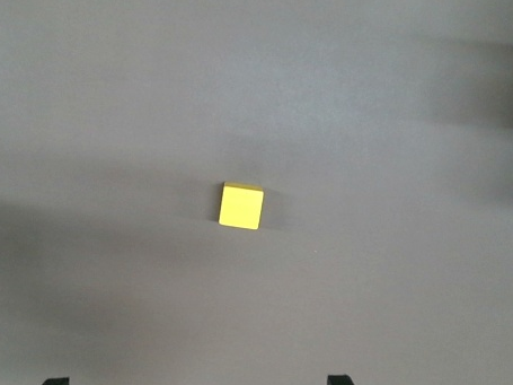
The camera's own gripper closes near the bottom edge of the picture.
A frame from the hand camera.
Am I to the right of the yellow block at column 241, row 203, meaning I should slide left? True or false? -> false
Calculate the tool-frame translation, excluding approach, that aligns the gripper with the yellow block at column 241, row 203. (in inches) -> right by 1.2 inches / up by 1.7 inches
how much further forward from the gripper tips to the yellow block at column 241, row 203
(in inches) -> 15.1 inches
